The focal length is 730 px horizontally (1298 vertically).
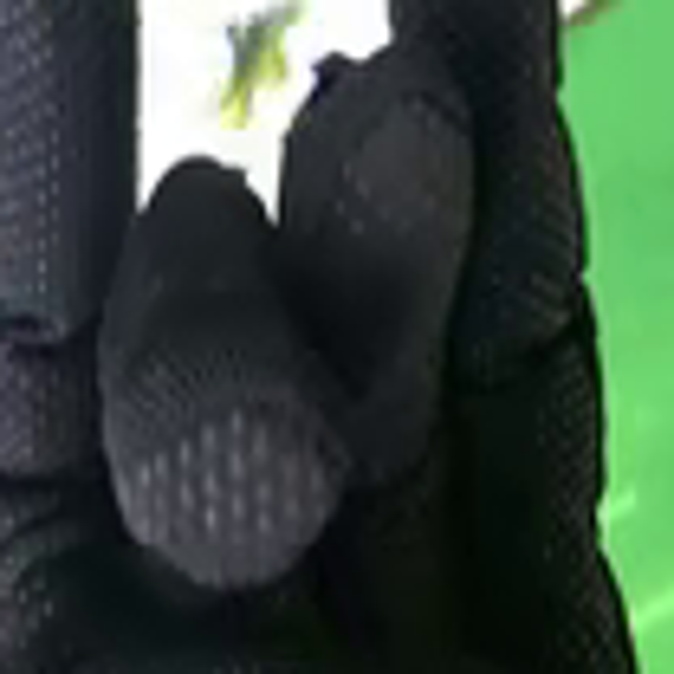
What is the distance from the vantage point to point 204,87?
0.271 metres

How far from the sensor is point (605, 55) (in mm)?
1298

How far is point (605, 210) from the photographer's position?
1292 millimetres

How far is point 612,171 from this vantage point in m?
1.291

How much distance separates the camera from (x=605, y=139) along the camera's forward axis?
1294 mm

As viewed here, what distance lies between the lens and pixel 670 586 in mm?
1294

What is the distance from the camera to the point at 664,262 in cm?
128.1
